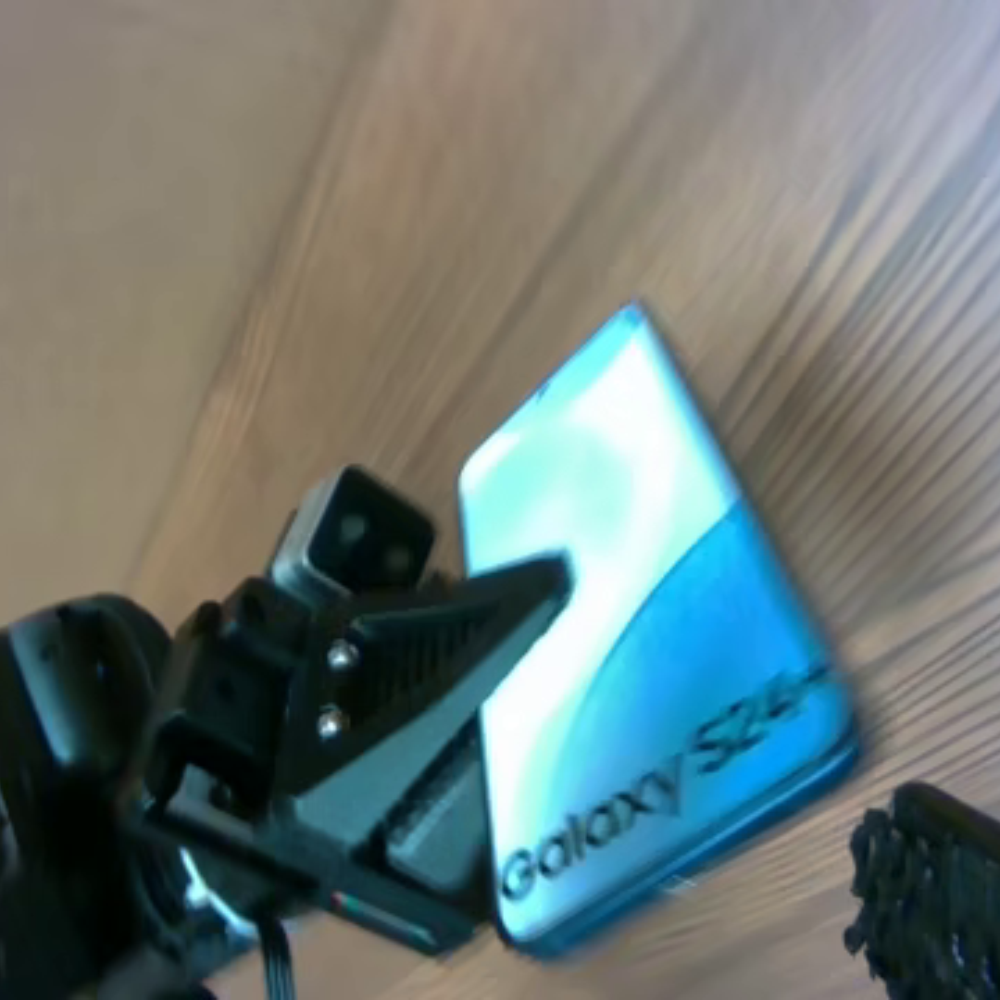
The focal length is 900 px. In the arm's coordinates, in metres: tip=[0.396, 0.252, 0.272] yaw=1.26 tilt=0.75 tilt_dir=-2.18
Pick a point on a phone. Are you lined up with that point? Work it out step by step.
Phone: pixel (665, 720)
Spot straight below the gripper: (760, 624)
Offset right in the image ~ -0.013 m
Offset up in the image ~ -0.019 m
Image right, in the arm's axes = (cos(yaw), sin(yaw)) = (cos(1.26), sin(1.26)) = (0.306, 0.952)
Image up, in the arm's axes = (-sin(yaw), cos(yaw)) = (-0.952, 0.306)
Move = offset right * image right + offset up * image up = -0.013 * (0.306, 0.952) + (-0.019) * (-0.952, 0.306) = (0.014, -0.018) m
New position = tip + move = (0.396, 0.252) + (0.014, -0.018) = (0.410, 0.234) m
Distance to move = sqrt(0.014**2 + (-0.018)**2) = 0.023 m
Lined up (within 0.02 m)? 0.023 >= 0.02, so no
